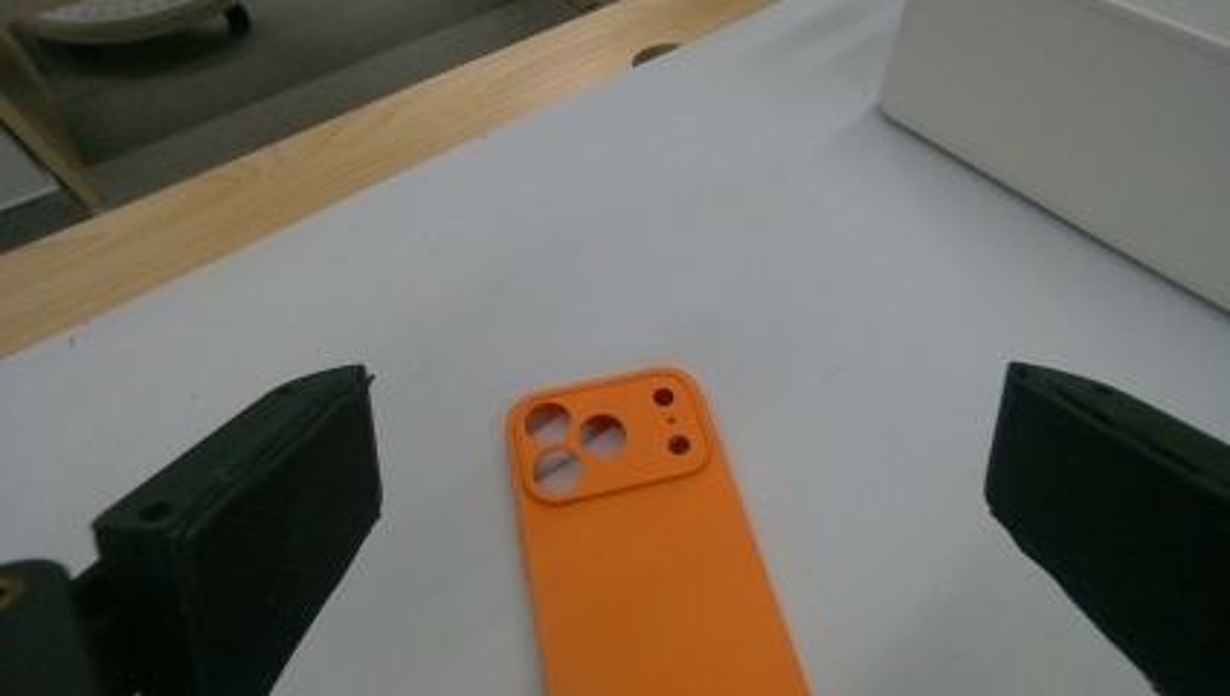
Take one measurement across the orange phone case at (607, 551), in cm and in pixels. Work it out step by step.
Actual size ≈ 7.4 cm
Edges: (525, 566), (748, 527)
Apparent size = √((748 − 525)² + (566 − 527)²) = 226 px
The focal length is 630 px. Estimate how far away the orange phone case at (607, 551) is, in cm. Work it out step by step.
Distance from the camera = focal length × actual size ÷ apparent size = 630 × 7.4 ÷ 226 = 20.6 cm
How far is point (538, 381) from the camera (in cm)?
25.5
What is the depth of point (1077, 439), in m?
0.072
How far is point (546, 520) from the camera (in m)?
0.212
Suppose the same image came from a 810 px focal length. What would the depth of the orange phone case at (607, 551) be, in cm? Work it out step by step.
Distance from the camera = focal length × actual size ÷ apparent size = 810 × 7.4 ÷ 226 = 26.5 cm
